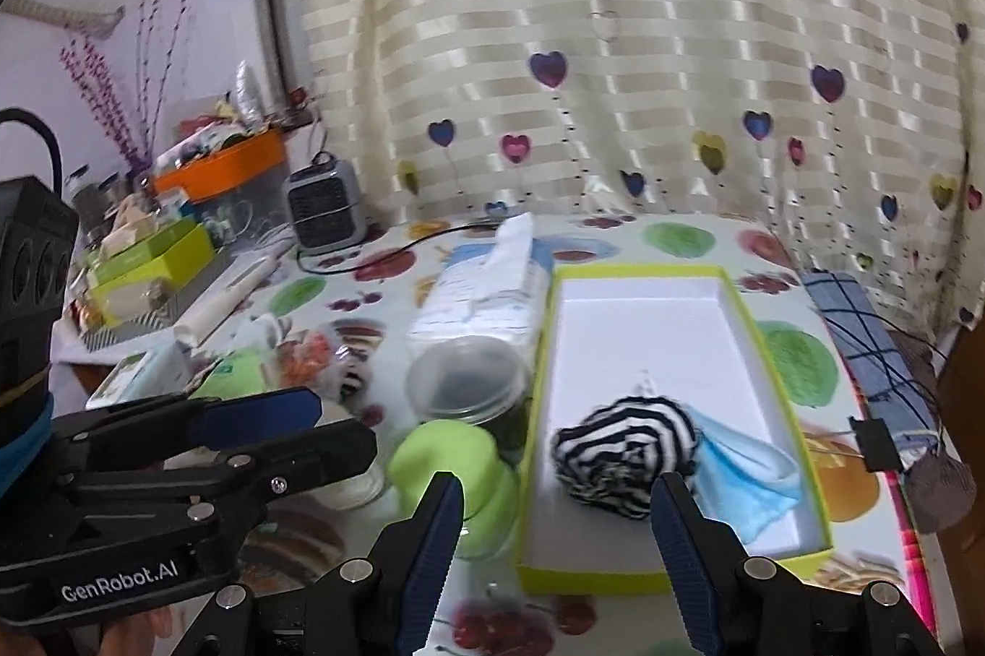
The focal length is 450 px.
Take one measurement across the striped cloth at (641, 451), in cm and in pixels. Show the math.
Physical span ~ 7.5 cm
Endpoints: (568, 492), (692, 424)
Span in the image = sqrt((692 - 568)**2 + (492 - 424)**2) = 141 px
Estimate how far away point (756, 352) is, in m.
0.29
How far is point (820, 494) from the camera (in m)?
0.19
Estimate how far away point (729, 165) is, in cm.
61.9
